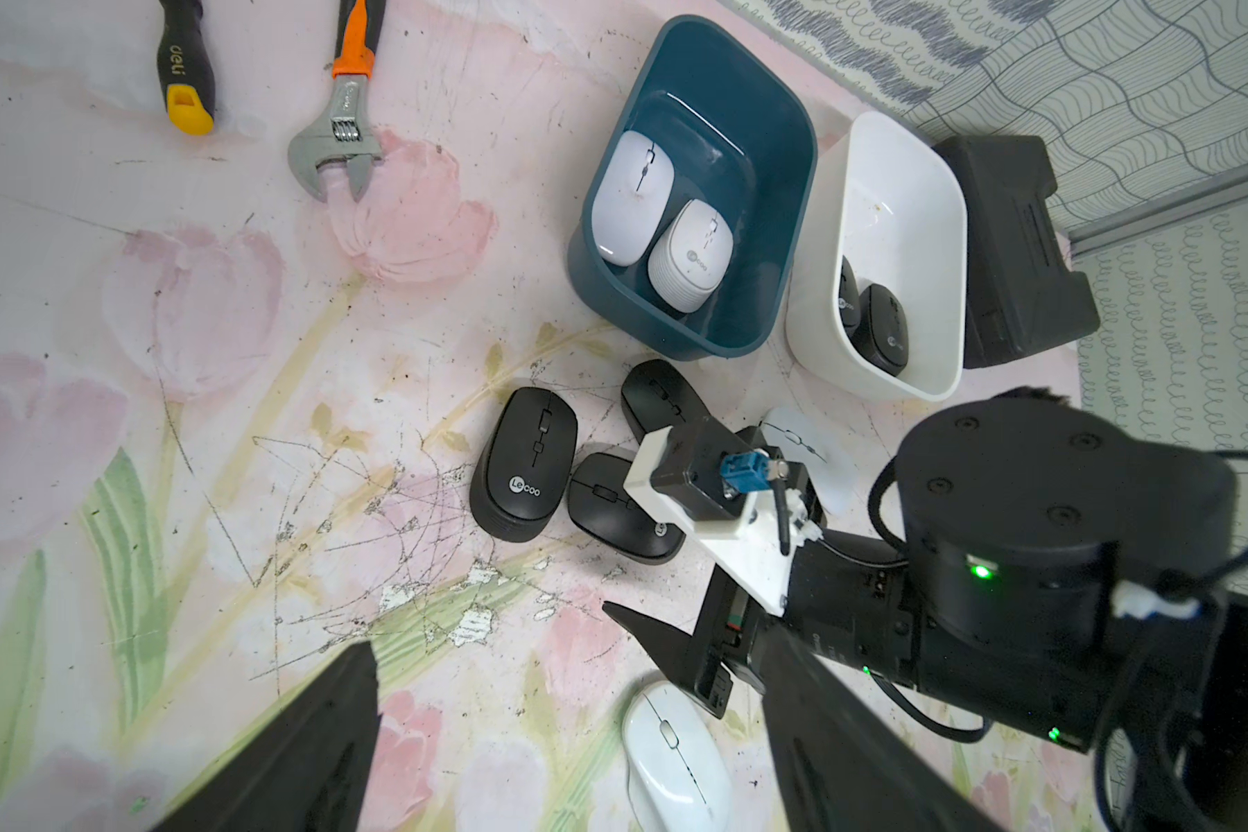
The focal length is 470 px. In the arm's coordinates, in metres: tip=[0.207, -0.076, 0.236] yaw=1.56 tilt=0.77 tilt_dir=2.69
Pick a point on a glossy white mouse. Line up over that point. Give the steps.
Glossy white mouse: at (690, 255)
Where the gripper would land: (439, 563)
Gap right in the picture ≈ 0.177 m
Gap up in the picture ≈ 0.215 m
Picture right, in the arm's axes = (cos(yaw), sin(yaw)) = (cos(1.56), sin(1.56)) = (0.011, 1.000)
Picture up, in the arm's axes = (-sin(yaw), cos(yaw)) = (-1.000, 0.011)
Move = gap right × picture right + gap up × picture up = 0.177 × (0.011, 1.000) + 0.215 × (-1.000, 0.011) = (-0.213, 0.179) m
Goal = tip + move = (0.207, -0.076) + (-0.213, 0.179) = (-0.006, 0.103) m
Distance to move = √((-0.213)² + 0.179²) = 0.278 m
Lined up before the move (within 0.02 m)? 0.278 ≥ 0.02, so no
